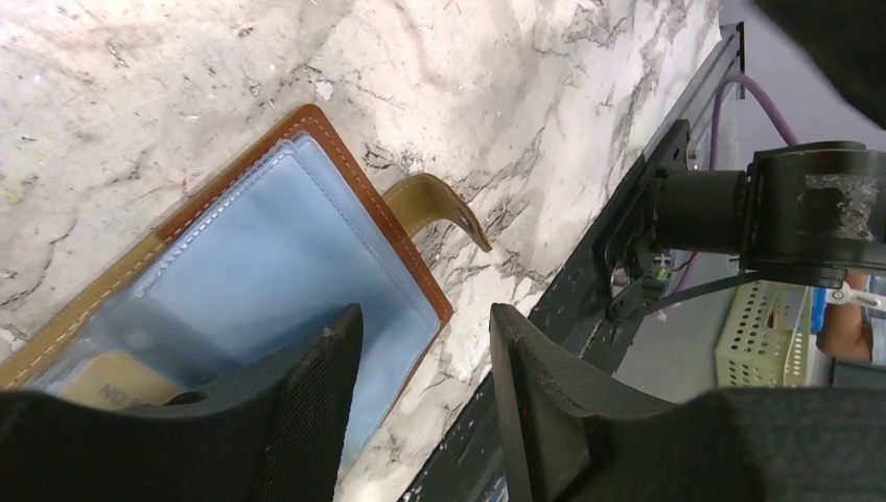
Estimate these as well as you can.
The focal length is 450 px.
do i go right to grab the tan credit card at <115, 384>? no
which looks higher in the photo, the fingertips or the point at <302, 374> the fingertips
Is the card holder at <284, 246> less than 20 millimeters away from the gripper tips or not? no
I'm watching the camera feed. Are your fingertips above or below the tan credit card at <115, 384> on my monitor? above
